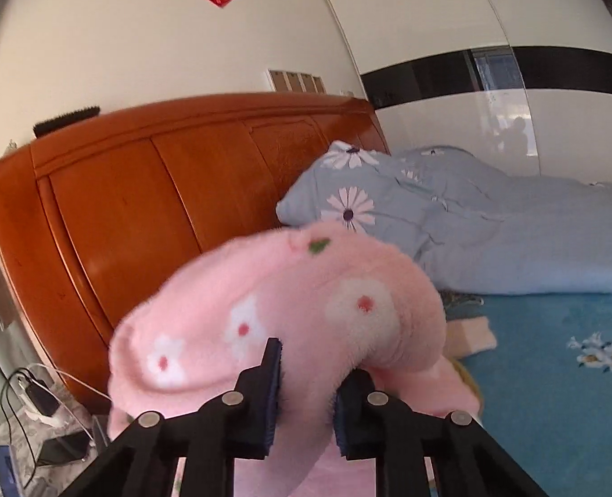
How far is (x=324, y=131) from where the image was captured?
1153 mm

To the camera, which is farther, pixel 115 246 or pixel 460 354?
pixel 115 246

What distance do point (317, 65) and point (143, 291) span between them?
157.5cm

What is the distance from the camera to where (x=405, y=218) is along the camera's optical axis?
70.1 centimetres

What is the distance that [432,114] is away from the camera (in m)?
1.52

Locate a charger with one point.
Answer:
[41, 401]

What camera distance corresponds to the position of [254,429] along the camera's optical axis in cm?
6.6

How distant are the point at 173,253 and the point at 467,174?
1.17 metres

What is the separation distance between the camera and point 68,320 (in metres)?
0.39

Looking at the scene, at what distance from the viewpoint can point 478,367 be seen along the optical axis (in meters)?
0.34

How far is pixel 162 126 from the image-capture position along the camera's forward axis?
601 mm

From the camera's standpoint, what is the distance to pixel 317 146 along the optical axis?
109.0 centimetres

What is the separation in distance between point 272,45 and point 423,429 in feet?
5.10

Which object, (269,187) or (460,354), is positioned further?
(269,187)

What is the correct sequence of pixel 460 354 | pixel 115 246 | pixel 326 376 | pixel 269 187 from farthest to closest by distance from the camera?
pixel 269 187
pixel 115 246
pixel 460 354
pixel 326 376

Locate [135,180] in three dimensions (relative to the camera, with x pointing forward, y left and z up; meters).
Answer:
(0.540, 0.393, 0.167)

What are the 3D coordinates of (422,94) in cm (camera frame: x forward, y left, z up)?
(150.6, -76.5, 103.2)

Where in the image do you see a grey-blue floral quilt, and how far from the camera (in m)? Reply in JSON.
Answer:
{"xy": [499, 226], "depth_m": 0.632}

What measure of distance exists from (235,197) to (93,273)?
43.4 centimetres

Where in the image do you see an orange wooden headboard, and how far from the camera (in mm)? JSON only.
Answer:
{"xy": [139, 190], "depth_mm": 548}
